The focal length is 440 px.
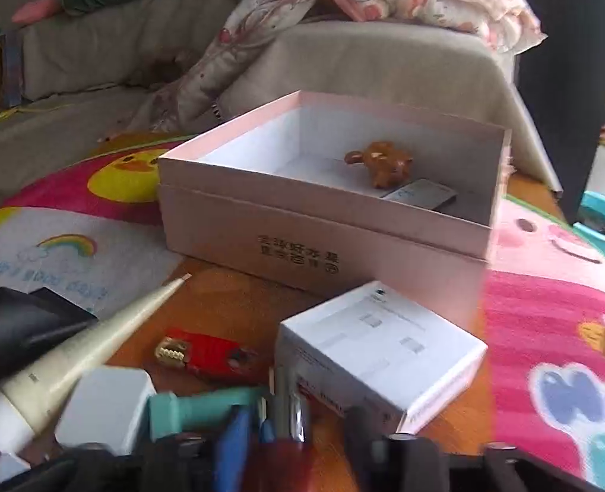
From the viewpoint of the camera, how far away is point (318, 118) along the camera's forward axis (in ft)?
1.358

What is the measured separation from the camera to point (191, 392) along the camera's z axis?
0.197 metres

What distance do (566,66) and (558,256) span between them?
79.2cm

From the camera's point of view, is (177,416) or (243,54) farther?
(243,54)

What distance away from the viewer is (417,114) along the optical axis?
373 millimetres

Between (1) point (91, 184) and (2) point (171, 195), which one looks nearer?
(2) point (171, 195)

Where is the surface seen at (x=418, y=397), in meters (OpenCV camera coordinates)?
(0.044, 0.056, 0.156)

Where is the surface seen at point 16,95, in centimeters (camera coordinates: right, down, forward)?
(-99.6, -57.6, 127.6)

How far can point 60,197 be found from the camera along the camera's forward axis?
37.4cm

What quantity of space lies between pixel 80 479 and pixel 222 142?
0.281 metres

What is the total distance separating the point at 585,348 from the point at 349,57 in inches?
15.07

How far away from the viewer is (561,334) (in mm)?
228

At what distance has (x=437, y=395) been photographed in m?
0.164

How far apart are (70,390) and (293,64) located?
0.422 metres

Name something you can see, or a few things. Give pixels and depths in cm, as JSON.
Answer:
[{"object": "red-and-chrome tube", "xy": [287, 466], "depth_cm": 13.9}]

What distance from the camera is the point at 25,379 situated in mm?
167

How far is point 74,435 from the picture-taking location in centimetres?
15.0

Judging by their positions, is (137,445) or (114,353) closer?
(137,445)
